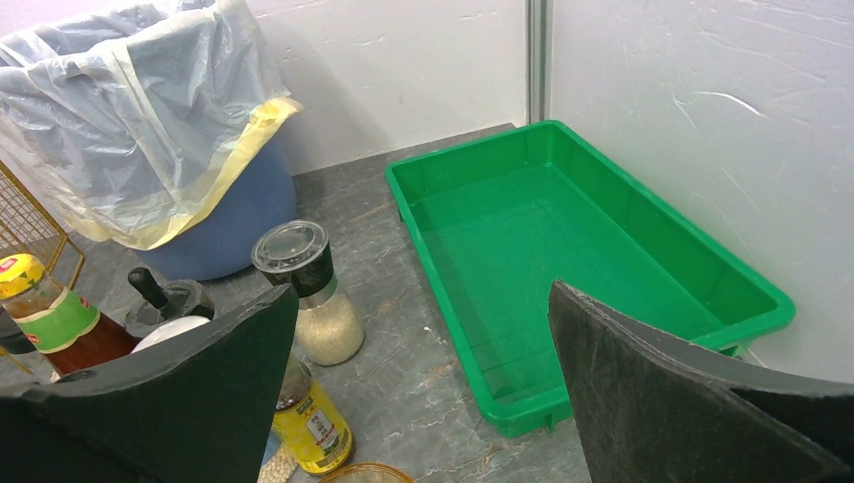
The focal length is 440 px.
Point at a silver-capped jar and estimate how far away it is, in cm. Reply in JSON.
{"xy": [292, 254], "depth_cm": 34.0}
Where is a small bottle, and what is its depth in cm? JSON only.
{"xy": [79, 337], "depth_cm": 30.9}
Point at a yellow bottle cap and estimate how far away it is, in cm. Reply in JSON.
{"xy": [22, 269], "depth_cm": 28.0}
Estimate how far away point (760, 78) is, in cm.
32.4
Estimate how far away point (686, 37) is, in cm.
38.3
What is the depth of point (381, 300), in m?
0.469
